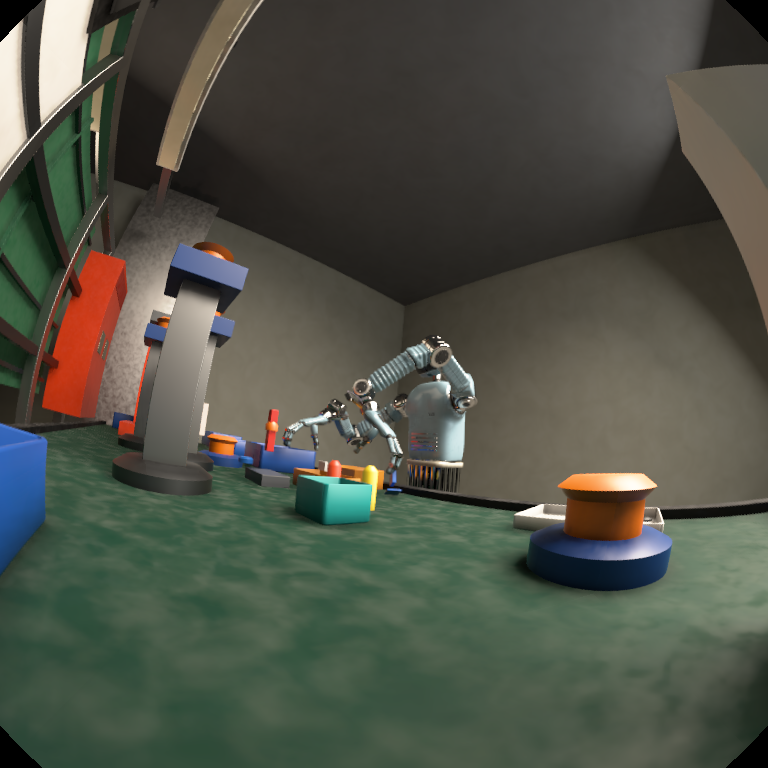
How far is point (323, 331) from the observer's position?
5.55 meters

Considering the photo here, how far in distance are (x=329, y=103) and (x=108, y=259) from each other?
9.010ft

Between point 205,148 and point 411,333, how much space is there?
5.38 m

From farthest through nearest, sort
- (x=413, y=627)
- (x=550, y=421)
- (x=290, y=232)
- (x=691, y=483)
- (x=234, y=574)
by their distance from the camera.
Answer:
(x=290, y=232), (x=550, y=421), (x=691, y=483), (x=234, y=574), (x=413, y=627)

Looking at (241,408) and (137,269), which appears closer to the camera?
(137,269)

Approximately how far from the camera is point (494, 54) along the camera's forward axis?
1556mm

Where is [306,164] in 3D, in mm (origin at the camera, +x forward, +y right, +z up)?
(3261, -1014, 2873)

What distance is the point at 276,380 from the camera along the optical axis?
4.83 metres

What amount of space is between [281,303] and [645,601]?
5.47 meters

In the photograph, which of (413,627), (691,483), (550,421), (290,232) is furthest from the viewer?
(290,232)

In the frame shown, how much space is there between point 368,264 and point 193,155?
3.69m

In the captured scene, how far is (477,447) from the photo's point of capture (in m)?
4.98

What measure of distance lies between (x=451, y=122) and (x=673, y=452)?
15.700 feet

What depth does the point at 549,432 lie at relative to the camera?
13.492ft

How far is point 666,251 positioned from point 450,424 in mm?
4848

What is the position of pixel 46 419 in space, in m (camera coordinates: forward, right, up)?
(2.278, -4.401, -0.463)

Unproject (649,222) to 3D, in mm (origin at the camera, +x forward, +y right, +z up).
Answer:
(3001, 4021, 2446)

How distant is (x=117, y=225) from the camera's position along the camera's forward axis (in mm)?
3010

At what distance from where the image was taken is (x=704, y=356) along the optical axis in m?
2.50

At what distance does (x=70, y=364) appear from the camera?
1629 millimetres

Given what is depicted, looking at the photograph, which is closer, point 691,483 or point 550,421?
point 691,483

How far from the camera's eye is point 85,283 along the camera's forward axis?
67.49 inches

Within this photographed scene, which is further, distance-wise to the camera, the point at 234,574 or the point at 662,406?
the point at 662,406
